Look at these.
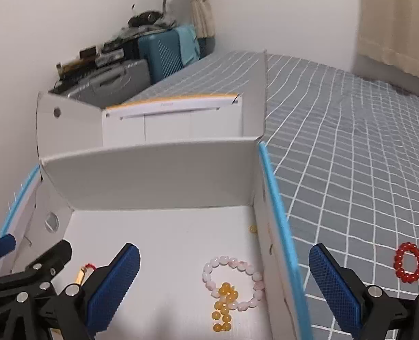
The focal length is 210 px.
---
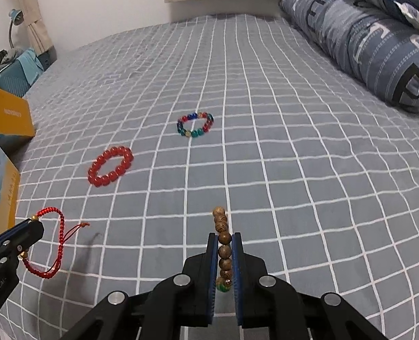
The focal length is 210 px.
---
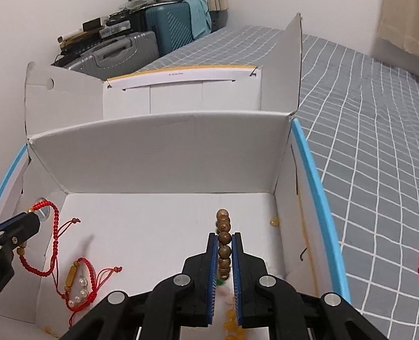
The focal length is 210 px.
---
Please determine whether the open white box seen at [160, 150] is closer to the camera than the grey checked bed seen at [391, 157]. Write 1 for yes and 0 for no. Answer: 1
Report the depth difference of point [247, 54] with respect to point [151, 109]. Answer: 32.5cm
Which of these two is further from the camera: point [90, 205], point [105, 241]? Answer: point [90, 205]
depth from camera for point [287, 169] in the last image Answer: 19.7cm
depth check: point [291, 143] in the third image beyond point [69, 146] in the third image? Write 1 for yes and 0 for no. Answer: 0
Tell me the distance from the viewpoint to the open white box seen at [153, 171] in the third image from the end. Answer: 26.9cm
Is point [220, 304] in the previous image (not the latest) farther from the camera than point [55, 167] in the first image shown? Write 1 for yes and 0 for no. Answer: 0
